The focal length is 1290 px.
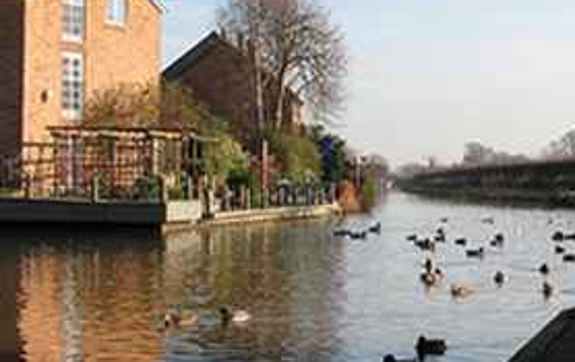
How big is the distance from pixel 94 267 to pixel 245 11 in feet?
144

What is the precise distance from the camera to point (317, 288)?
2271 cm

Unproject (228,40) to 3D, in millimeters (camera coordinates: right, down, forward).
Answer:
(-3112, -7497, 70033)

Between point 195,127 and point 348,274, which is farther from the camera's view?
point 195,127

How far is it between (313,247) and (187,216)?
9311mm

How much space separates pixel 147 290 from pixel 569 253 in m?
11.5

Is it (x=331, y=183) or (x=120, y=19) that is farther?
(x=331, y=183)

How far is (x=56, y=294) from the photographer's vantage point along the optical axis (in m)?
21.1

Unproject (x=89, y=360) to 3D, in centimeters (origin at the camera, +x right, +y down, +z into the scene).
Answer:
(-213, 195, 1412)

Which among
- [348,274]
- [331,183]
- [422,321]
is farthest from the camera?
[331,183]

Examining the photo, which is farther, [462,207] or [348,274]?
[462,207]

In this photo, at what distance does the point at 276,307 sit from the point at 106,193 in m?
25.1

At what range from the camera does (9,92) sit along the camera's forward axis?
4610cm

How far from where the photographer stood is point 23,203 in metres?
41.0

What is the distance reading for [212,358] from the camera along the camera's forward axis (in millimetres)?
14203

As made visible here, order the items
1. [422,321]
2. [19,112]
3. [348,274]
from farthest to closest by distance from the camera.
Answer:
[19,112] → [348,274] → [422,321]

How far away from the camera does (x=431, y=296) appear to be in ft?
69.2

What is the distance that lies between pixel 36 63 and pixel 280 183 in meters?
15.4

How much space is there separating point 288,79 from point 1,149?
83.8 ft

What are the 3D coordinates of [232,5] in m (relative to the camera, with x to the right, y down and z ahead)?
(-2.85, -9.25, 69.17)

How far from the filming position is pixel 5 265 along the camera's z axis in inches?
1052

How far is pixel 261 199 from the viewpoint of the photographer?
53.3 m

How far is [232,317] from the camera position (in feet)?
58.1
